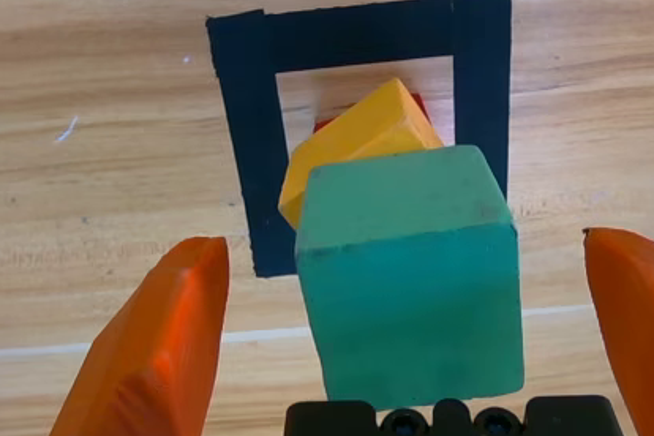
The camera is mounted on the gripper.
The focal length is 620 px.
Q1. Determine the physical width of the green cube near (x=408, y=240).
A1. 1.6 inches

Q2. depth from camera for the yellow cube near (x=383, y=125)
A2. 5.8 inches

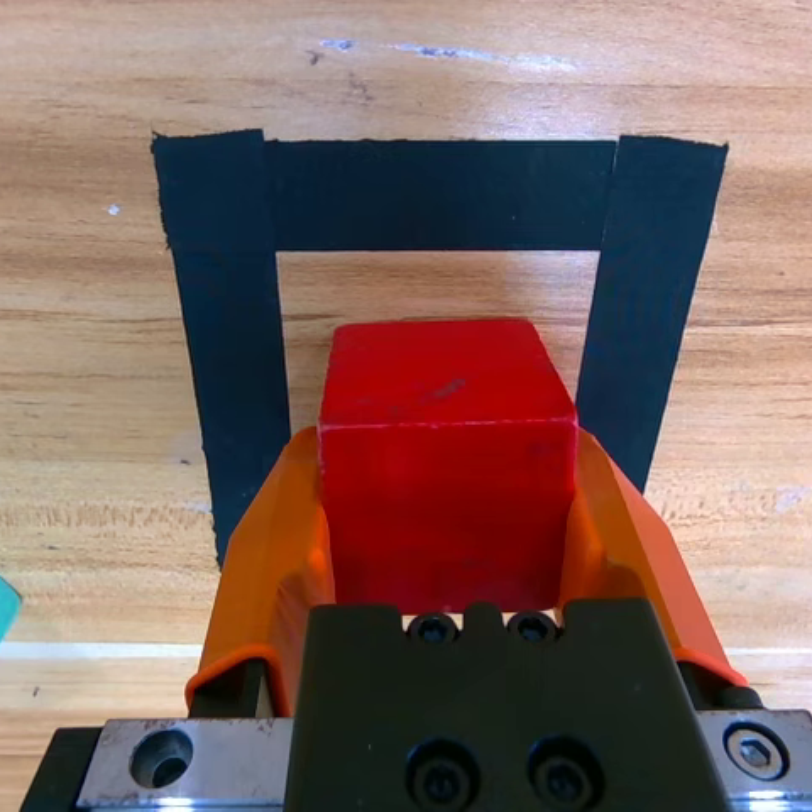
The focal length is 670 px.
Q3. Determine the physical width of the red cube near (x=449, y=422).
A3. 1.6 inches

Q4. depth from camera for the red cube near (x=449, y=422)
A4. 4.2 inches

